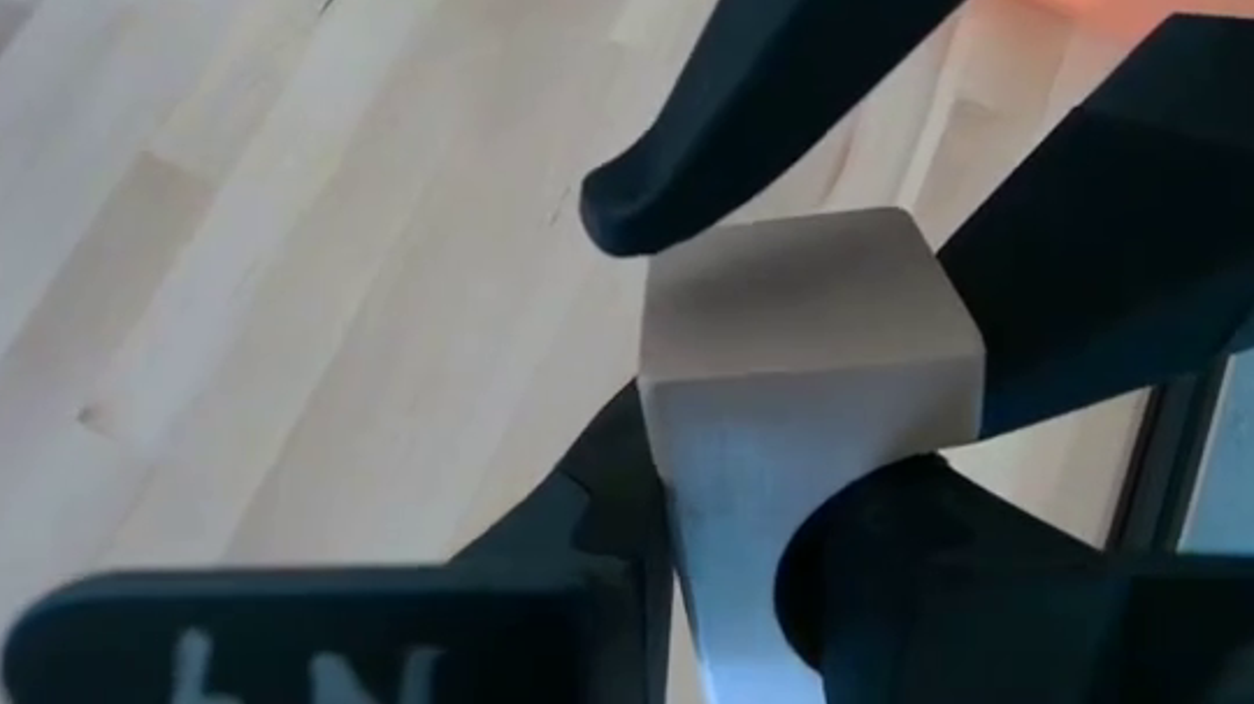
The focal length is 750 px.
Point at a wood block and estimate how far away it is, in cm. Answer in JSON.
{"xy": [809, 331], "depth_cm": 7.6}
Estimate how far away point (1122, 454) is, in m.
0.37
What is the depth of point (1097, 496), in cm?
36.9
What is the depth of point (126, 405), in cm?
35.6
